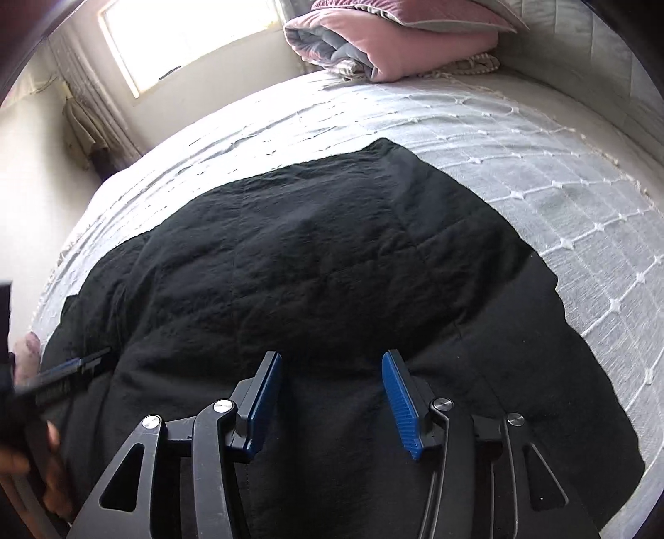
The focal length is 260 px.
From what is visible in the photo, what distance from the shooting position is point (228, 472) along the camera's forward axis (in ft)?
0.157

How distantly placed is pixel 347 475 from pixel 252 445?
4.5cm

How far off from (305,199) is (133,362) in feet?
0.543

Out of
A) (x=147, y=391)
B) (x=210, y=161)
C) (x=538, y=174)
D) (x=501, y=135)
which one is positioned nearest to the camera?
(x=147, y=391)

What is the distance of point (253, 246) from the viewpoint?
0.155m

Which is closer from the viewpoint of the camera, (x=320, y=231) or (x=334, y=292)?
(x=334, y=292)

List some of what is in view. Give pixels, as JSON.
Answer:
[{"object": "bright window", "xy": [186, 37]}, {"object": "bedspread", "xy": [539, 165]}, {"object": "curtain", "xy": [83, 120]}]

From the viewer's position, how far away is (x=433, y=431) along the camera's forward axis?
0.064m

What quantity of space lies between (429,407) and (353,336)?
50mm

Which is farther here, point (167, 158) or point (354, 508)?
point (167, 158)

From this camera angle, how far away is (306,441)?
9.2cm

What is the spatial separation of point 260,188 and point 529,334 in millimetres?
226

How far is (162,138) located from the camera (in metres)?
1.595

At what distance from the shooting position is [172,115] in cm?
148.1

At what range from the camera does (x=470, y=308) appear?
10.8 centimetres

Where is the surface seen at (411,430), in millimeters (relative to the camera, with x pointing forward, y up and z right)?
(68, -43, 23)

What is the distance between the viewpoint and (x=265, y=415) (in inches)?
3.14

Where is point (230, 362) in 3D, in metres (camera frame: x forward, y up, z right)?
(0.115, -0.035, -0.051)
